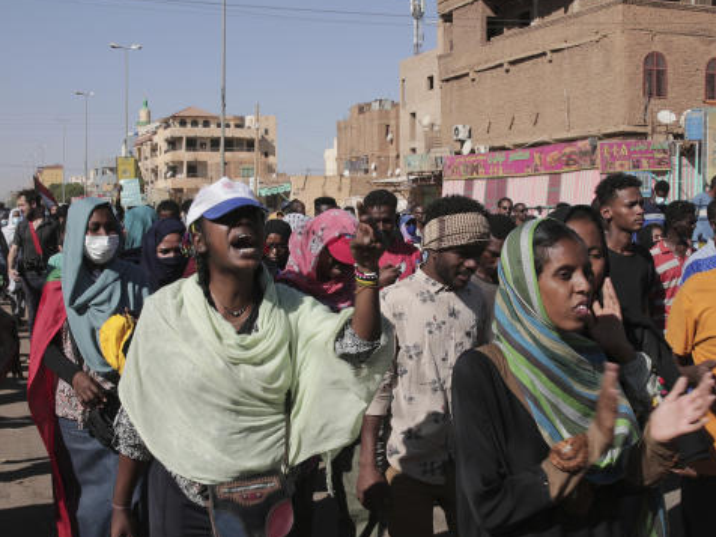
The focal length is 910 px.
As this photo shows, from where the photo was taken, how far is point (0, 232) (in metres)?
14.9

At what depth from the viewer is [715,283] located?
3.65m

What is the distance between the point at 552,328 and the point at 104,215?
9.40 feet

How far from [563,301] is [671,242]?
6377mm

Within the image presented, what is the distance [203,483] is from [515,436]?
0.94 m

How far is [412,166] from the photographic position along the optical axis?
1711 inches

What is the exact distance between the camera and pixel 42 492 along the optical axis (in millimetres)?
6873

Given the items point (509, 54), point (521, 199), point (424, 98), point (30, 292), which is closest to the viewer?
point (30, 292)

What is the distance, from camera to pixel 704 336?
3.61 metres

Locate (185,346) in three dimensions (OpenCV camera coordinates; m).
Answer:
(-0.52, 0.24, 2.77)

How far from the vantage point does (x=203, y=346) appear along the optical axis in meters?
2.75

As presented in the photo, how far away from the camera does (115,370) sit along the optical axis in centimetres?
434

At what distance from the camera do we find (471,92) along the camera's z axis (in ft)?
139

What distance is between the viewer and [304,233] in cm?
680

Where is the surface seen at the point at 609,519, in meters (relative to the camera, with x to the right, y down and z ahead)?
(0.69, 0.69, 2.46)

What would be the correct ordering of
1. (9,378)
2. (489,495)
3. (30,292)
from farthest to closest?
(9,378)
(30,292)
(489,495)

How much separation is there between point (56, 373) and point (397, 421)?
5.62 feet

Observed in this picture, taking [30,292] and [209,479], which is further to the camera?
[30,292]

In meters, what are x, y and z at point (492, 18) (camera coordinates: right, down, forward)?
(6.41, -11.82, 43.55)

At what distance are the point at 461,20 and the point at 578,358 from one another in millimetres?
44862

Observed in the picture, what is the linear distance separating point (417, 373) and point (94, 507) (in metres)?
1.93

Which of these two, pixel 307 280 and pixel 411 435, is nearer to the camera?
pixel 411 435

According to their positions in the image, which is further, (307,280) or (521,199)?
(521,199)
